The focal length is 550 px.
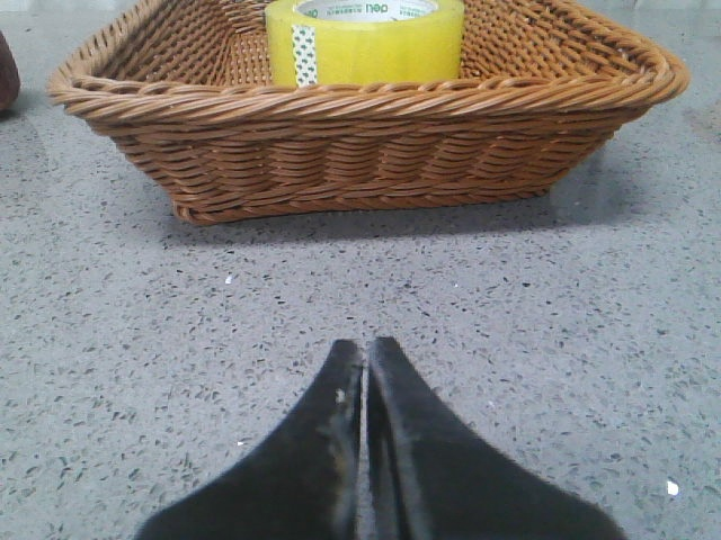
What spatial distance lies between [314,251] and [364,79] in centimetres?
10.2

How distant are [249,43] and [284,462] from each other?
0.425 m

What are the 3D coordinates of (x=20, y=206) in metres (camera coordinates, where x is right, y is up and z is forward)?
(-0.157, 0.019, 0.259)

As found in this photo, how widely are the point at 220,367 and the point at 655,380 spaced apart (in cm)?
13.5

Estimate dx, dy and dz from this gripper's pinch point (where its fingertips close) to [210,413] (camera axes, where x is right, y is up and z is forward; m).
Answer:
(-0.044, -0.015, 0.046)

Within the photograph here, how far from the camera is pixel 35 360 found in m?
0.180

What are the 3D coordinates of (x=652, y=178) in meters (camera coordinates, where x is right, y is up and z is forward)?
(0.146, 0.035, 0.280)

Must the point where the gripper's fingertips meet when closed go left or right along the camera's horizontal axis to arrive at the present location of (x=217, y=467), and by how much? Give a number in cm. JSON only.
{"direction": "left", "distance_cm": 3.8}

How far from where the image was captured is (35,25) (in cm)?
54.5

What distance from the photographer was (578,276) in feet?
0.705

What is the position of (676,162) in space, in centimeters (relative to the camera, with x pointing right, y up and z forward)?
(16.6, 4.5, 29.4)

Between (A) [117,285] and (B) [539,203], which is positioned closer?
(A) [117,285]

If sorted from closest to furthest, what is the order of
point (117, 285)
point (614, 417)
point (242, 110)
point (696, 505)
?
point (696, 505) → point (614, 417) → point (242, 110) → point (117, 285)

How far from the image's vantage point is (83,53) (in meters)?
0.227

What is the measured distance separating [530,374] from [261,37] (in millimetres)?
374

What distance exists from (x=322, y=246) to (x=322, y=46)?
0.107 metres

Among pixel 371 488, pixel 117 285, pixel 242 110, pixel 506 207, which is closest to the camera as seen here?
pixel 371 488

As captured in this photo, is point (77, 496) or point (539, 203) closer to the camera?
point (77, 496)

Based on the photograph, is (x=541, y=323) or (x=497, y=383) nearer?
(x=497, y=383)

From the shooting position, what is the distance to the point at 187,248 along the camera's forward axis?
23.1 centimetres

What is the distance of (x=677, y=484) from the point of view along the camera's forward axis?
14.4 centimetres

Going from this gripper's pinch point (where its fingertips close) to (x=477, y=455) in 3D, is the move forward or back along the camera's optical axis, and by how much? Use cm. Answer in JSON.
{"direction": "back", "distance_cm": 4.7}

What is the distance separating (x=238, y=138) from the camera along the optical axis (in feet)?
0.650

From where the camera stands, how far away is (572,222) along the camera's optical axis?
246 millimetres

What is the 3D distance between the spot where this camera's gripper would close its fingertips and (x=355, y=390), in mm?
30

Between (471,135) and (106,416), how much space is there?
0.155 meters

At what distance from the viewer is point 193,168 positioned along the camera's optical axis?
0.215 metres
